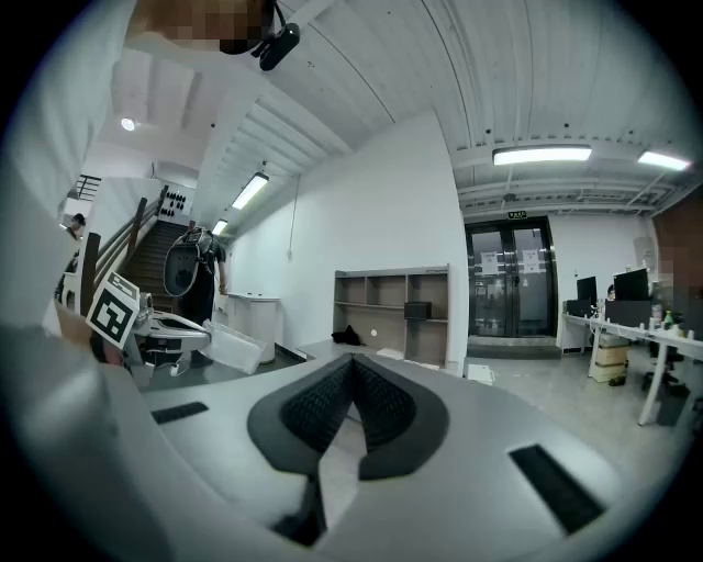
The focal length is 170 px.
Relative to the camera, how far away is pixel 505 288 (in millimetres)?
2713

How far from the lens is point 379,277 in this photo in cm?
132.1

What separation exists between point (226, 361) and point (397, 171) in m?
1.646

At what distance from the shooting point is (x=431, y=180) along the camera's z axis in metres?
1.135

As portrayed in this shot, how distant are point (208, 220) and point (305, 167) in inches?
142.94

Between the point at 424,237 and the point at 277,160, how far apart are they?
7.951 ft

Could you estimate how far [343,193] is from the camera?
5.564ft

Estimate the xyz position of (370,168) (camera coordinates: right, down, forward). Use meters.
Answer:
(0.179, -1.058, 1.514)

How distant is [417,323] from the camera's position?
1089 millimetres

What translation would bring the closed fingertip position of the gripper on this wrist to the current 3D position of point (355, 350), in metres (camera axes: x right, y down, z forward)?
(0.024, 0.525, 1.055)

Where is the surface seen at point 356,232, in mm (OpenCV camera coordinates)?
(31, -381, 1521)

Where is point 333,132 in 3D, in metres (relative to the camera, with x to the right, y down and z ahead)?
(-0.206, -1.476, 1.427)

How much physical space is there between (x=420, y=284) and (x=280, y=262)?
1.953 metres

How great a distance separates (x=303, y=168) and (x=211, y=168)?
1394mm

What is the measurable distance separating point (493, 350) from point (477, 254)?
2.021 meters

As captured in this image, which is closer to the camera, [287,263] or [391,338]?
[391,338]

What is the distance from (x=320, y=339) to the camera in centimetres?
164.1

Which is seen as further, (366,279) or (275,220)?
(275,220)

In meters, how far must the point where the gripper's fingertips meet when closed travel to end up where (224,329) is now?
0.263

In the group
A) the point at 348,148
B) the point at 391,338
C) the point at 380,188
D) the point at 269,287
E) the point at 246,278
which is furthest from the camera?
the point at 246,278

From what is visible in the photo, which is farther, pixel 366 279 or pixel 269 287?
pixel 269 287

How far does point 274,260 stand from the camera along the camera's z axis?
8.038 ft

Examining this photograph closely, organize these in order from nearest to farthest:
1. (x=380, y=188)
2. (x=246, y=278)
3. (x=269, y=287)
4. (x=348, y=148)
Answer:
(x=380, y=188) < (x=348, y=148) < (x=269, y=287) < (x=246, y=278)

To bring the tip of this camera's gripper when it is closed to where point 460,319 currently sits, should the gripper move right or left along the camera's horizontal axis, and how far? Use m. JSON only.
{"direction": "right", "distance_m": 0.689}

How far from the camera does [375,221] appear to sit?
55.37 inches

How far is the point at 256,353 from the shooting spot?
0.856ft

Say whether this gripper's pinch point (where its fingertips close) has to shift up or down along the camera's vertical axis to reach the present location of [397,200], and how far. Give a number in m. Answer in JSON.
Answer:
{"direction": "up", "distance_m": 0.661}
